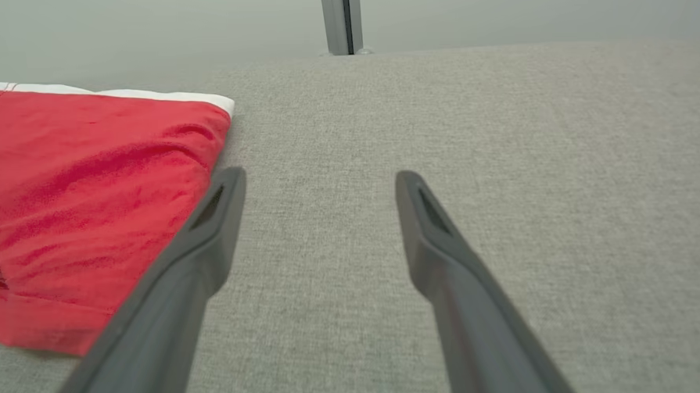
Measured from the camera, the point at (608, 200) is 20.6 cm away.
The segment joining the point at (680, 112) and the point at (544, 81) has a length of 8.8 cm.
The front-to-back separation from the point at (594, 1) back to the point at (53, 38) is 12.6 cm.
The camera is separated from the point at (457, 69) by 33.5 cm.
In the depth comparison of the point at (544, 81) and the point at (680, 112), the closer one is the point at (680, 112).
